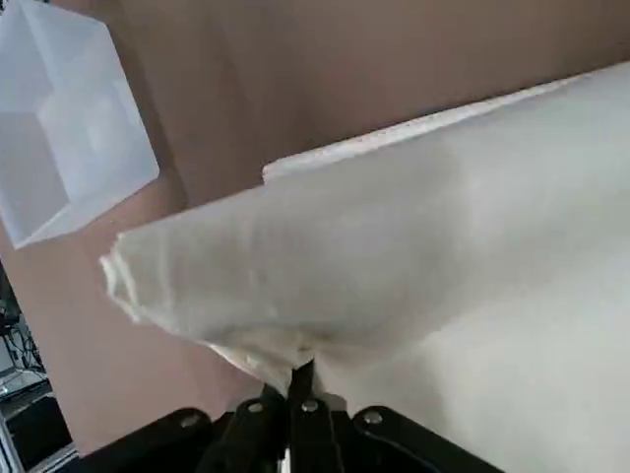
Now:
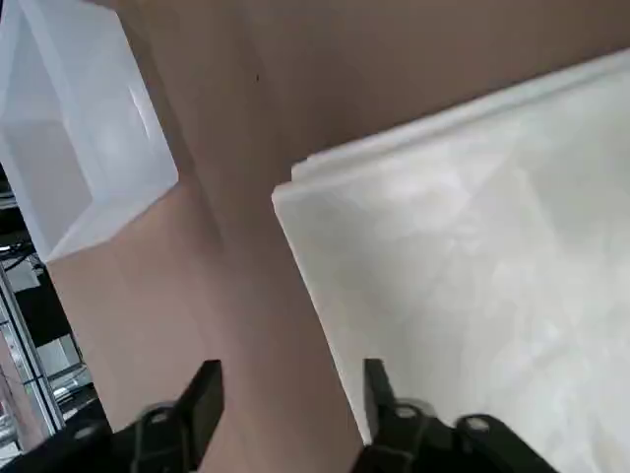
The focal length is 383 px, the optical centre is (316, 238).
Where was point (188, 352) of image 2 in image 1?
[158, 330]
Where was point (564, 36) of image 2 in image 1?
[452, 87]
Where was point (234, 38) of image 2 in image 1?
[218, 59]
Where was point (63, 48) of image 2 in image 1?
[61, 54]
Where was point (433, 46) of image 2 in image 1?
[371, 83]
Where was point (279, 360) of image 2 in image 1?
hidden
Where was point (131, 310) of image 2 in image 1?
[99, 295]
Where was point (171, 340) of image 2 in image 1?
[141, 320]
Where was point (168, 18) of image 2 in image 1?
[157, 35]
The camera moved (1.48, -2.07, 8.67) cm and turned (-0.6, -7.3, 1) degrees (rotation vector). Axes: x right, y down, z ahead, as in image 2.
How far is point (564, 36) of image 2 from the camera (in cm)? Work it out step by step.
In image 1: (452, 87)
Lens distortion: small
Corrected for the turn = (452, 87) rotated by (0.6, 7.3, -1) degrees = (508, 71)
Disparity in x = 508 - 564 = -56 px
Pixels from centre = 508 - 316 = 192 px
Depth = (focal length * move right - pixels from centre * move ahead) / disparity = (383 * 1.48 - 192 * 8.67) / (-56) = (566.84 - 1664.64) / (-56) = -1097.8 / (-56) = 19.6 cm
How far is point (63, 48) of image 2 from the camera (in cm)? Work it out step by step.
In image 1: (61, 54)
Lens distortion: small
Corrected for the turn = (61, 54) rotated by (0.6, 7.3, -1) degrees = (122, 66)
Disparity in x = 122 - 63 = 59 px
Pixels from centre = 122 - 316 = -194 px
Depth = (focal length * move right - pixels from centre * move ahead) / disparity = (383 * 1.48 - (-194) * 8.67) / 59 = (566.84 - (-1681.98)) / 59 = 2248.82 / 59 = 38.1 cm
